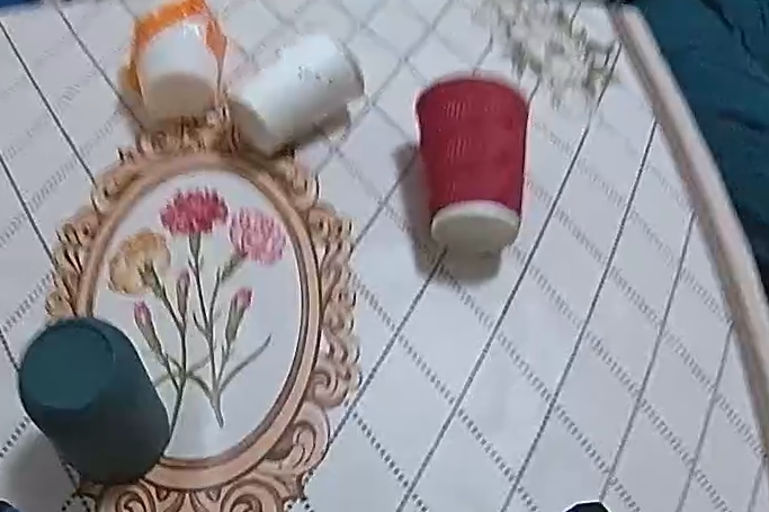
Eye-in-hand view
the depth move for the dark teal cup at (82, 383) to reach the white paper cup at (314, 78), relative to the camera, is farther
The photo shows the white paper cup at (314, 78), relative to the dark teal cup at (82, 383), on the right.
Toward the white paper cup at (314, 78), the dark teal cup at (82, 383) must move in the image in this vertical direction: up.
